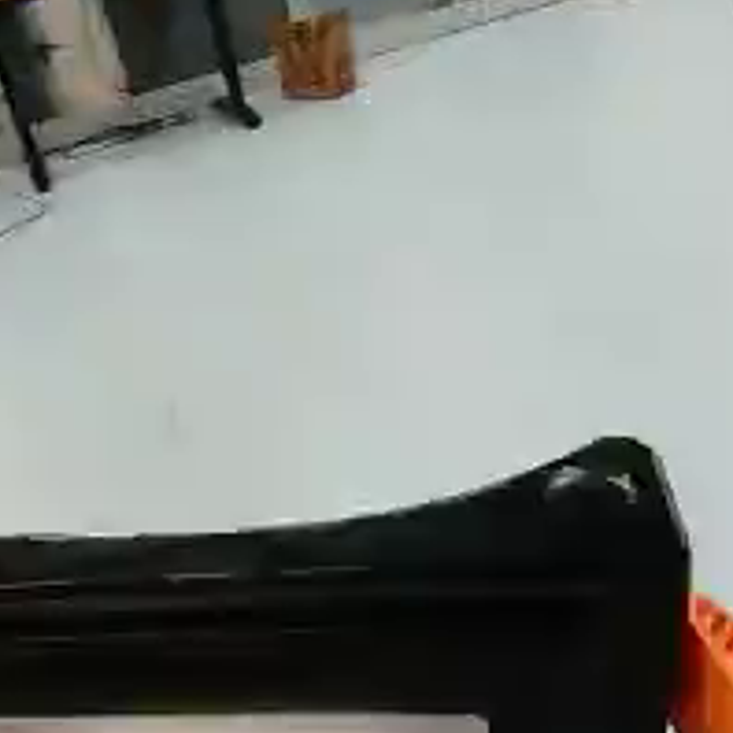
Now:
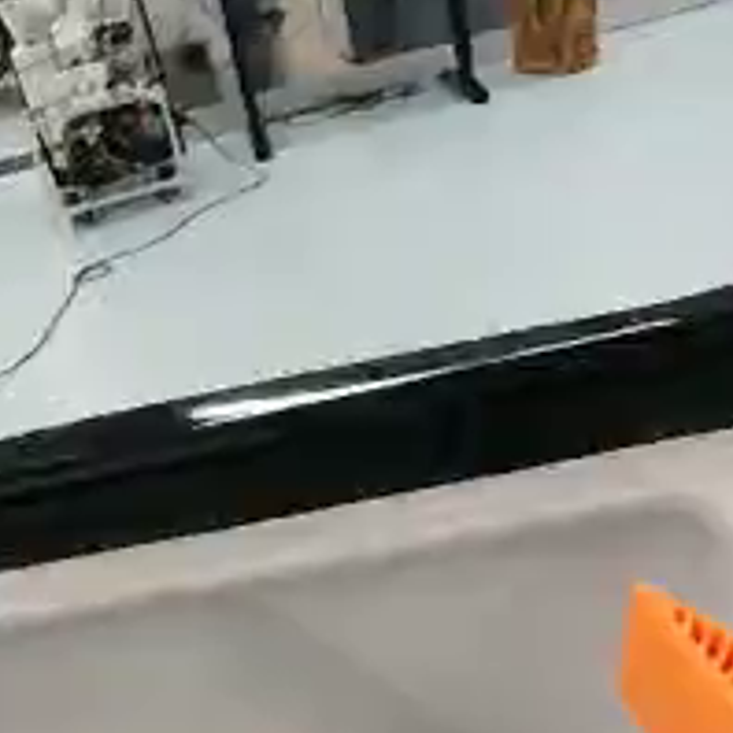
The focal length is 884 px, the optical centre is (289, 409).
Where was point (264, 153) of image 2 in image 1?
[44, 185]
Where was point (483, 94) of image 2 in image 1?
[256, 119]
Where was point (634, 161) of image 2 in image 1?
[393, 175]
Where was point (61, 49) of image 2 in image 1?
out of view
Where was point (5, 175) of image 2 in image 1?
out of view
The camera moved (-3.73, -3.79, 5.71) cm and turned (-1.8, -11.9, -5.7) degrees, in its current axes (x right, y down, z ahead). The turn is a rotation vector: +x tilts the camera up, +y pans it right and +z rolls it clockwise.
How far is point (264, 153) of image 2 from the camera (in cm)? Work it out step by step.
In image 1: (44, 185)
Lens distortion: small
Corrected for the turn = (44, 185) rotated by (1.8, 11.9, 5.7) degrees = (256, 149)
Parallax in x = 256 − 264 = -8 px, too small to triangulate
Depth by eye ≈ 350.9 cm
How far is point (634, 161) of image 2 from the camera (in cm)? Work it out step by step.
In image 1: (393, 175)
Lens distortion: small
Corrected for the turn = (393, 175) rotated by (1.8, 11.9, 5.7) degrees = (614, 154)
Parallax in x = 614 − 634 = -20 px
Pixels from centre = 614 − 289 = 325 px
Depth = (focal length × move right − pixels from centre × move ahead) / parallax = (884 × (-3.73) − 325 × 5.71) / (-20) = (-3297.32 − 1855.75) / (-20) = -5153.07 / (-20) = 257.7 cm
